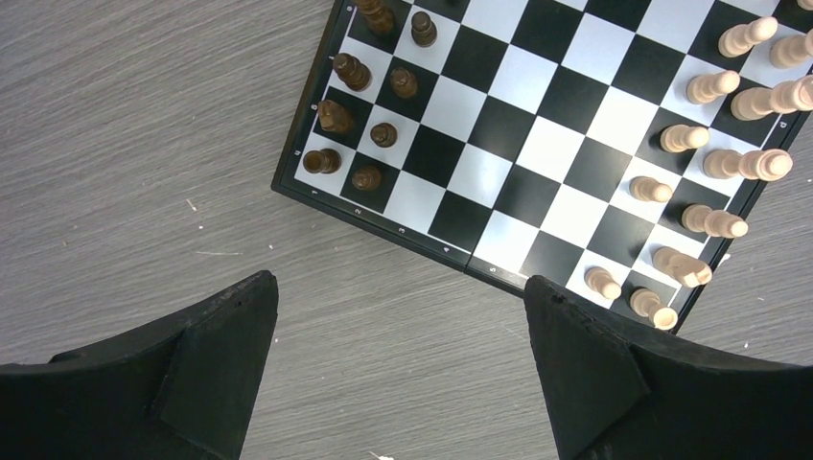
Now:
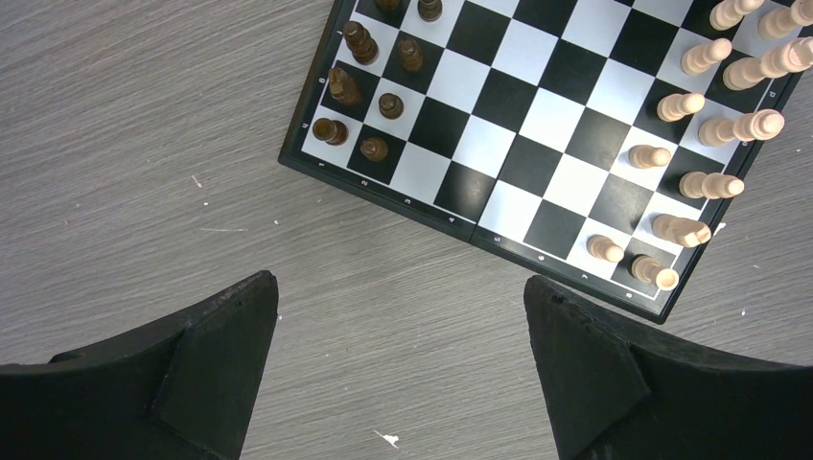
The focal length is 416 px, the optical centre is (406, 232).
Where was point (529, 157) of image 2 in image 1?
[526, 187]
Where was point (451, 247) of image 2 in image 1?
[446, 274]
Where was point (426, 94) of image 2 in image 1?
[420, 122]
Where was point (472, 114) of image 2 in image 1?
[467, 143]
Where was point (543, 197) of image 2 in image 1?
[540, 228]
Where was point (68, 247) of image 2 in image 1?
[67, 268]
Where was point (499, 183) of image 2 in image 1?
[495, 213]
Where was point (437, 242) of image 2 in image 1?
[432, 270]
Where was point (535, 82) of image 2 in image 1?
[533, 111]
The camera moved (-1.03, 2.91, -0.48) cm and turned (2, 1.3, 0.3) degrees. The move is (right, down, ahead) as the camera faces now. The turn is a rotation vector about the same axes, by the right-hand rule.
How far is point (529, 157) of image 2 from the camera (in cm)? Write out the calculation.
Same point in image 1: (526, 187)
Lens distortion: small
Without the rotation = (526, 187) rotated by (-2, -1.3, -0.3) degrees = (515, 201)
Disparity in y = 201 − 157 = 44 px
Pixels from centre = 201 − 232 = -31 px
Depth = (focal length × move down − pixels from centre × move ahead) ÷ disparity = (416 × 2.91 − (-31) × (-0.48)) ÷ 44 = (1210.56 − 14.88) ÷ 44 = 1195.68 ÷ 44 = 27.2 cm
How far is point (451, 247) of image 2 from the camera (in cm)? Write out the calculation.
Same point in image 1: (446, 274)
Lens distortion: small
Without the rotation = (446, 274) rotated by (-2, -1.3, -0.3) degrees = (437, 288)
Disparity in y = 288 − 247 = 41 px
Pixels from centre = 288 − 232 = 56 px
Depth = (focal length × move down − pixels from centre × move ahead) ÷ disparity = (416 × 2.91 − 56 × (-0.48)) ÷ 41 = (1210.56 − (-26.88)) ÷ 41 = 1237.44 ÷ 41 = 30.2 cm
